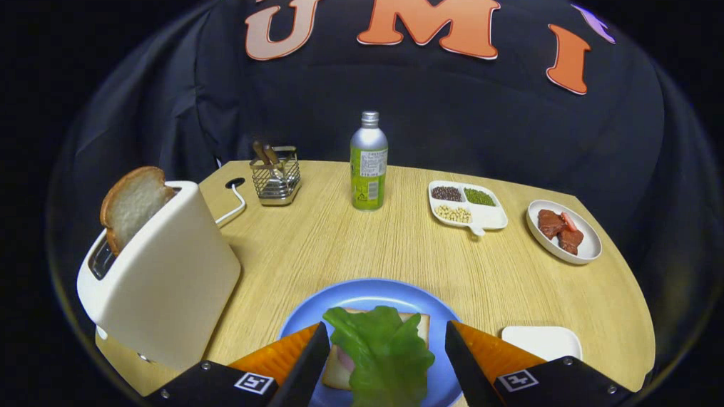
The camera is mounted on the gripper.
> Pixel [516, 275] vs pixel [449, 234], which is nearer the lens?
pixel [516, 275]
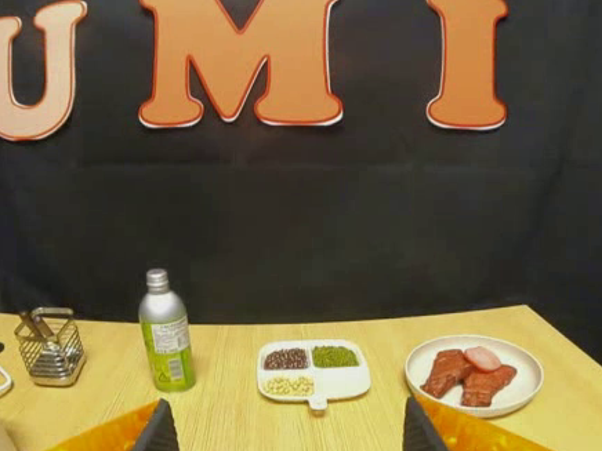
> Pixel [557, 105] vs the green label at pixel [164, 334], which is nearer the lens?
green label at pixel [164, 334]
